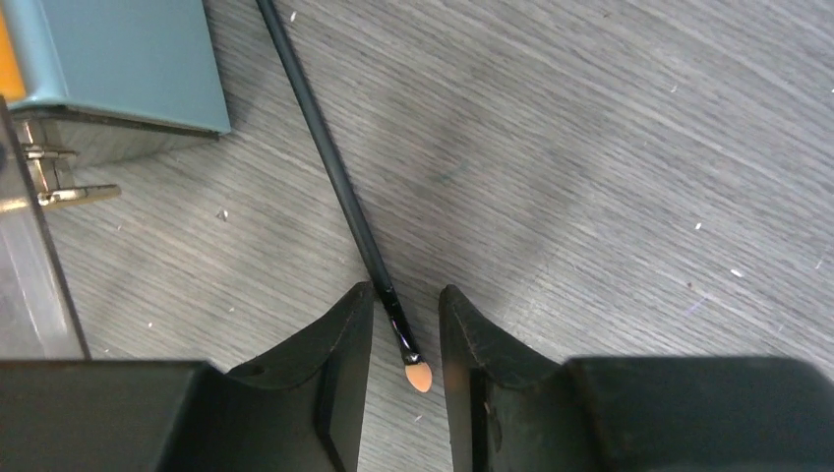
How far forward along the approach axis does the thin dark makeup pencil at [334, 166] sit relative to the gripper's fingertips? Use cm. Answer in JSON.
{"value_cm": 3.0}

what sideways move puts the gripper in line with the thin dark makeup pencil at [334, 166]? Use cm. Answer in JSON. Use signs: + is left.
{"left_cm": 2.3}

